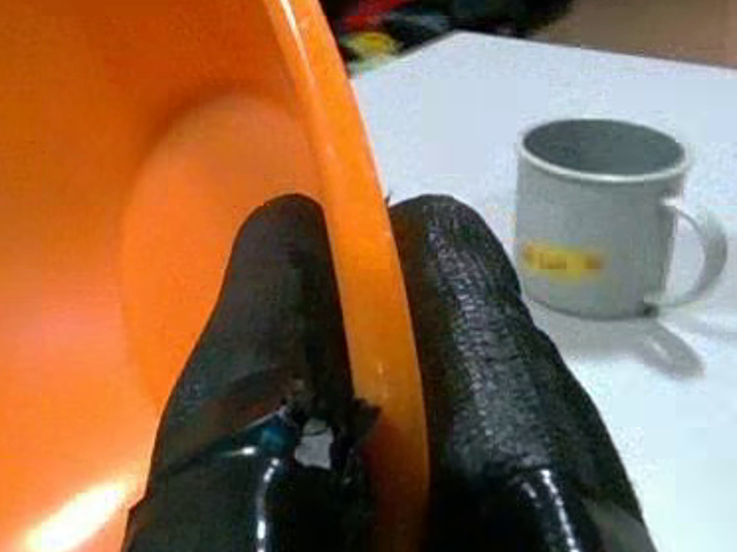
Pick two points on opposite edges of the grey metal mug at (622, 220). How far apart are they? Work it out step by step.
Real size ≈ 9.8 cm
Edge pixels: (515, 215), (717, 225)
Size in the image = √((717 - 515)² + (225 - 215)²) = 202 px
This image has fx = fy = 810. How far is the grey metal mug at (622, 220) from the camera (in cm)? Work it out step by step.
Distance from the camera = focal length · real size / size in the image = 810 · 9.8 / 202 = 39.3 cm
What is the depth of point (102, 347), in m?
0.179
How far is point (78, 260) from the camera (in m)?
0.180
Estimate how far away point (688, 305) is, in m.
0.425
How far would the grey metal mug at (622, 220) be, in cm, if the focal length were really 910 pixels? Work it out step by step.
Distance from the camera = focal length · real size / size in the image = 910 · 9.8 / 202 = 44.1 cm
